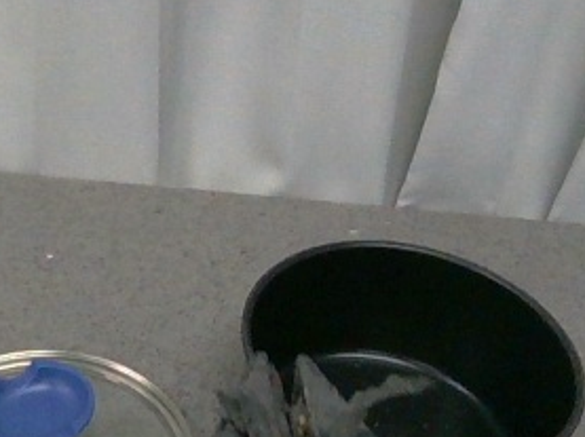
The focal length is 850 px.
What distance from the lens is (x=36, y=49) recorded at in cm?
62.8

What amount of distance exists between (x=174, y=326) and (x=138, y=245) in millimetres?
94

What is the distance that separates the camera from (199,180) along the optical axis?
2.320ft

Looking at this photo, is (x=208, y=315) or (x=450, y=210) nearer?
(x=208, y=315)

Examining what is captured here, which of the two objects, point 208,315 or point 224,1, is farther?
point 224,1

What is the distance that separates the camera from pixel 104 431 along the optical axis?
1.527 ft

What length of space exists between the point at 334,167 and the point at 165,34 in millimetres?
173

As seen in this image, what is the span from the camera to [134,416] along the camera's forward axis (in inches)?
18.80

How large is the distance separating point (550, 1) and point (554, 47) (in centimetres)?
4.3

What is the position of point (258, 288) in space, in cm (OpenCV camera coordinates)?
(-1.9, 3.8, 45.6)

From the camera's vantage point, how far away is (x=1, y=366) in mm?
491

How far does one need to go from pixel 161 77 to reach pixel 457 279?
0.29 meters

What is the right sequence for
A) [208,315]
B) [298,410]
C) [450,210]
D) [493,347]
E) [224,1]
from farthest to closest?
[450,210]
[224,1]
[208,315]
[493,347]
[298,410]

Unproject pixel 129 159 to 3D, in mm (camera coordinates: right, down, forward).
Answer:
(-134, -48, 682)

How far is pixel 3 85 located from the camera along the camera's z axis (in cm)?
64.4

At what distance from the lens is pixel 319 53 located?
0.63 meters

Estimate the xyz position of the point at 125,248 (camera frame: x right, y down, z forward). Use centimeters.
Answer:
(-12.5, 2.2, 61.8)

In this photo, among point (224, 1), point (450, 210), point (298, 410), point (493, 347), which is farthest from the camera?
point (450, 210)

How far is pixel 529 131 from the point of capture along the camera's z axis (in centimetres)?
69.2

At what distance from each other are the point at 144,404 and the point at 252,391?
0.41m

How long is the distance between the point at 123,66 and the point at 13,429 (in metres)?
0.32

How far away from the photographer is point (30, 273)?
57.8 cm
